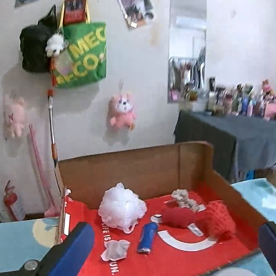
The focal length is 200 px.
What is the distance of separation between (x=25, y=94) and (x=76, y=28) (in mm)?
551

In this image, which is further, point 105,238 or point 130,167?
point 130,167

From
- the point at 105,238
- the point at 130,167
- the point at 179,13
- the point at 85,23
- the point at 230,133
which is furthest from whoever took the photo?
the point at 179,13

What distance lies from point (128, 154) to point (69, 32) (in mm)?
927

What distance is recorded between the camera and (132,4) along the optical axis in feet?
3.807

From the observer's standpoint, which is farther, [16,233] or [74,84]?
[74,84]

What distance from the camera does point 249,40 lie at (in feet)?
4.534

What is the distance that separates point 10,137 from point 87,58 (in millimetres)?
786

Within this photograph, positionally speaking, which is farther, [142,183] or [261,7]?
[261,7]

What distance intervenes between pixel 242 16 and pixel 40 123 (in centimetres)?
176.9

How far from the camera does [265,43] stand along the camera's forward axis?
4.633 ft

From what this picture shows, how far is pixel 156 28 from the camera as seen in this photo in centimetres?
124.7

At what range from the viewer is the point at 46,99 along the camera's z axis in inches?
48.52

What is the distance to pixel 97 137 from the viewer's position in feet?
4.567

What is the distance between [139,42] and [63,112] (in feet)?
2.252

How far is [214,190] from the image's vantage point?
444mm

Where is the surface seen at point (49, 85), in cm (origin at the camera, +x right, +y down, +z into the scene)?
(-59.3, -35.7, 120.9)

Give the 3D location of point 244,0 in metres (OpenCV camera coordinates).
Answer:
(0.824, -1.253, 1.257)

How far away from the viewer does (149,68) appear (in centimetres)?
132.8

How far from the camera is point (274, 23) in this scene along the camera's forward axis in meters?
1.356

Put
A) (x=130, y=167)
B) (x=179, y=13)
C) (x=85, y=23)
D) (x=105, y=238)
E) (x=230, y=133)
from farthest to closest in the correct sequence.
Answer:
(x=179, y=13), (x=85, y=23), (x=230, y=133), (x=130, y=167), (x=105, y=238)

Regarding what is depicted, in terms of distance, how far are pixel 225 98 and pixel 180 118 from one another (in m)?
0.356

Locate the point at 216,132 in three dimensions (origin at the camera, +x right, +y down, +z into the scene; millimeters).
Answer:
(408, -35, 992)
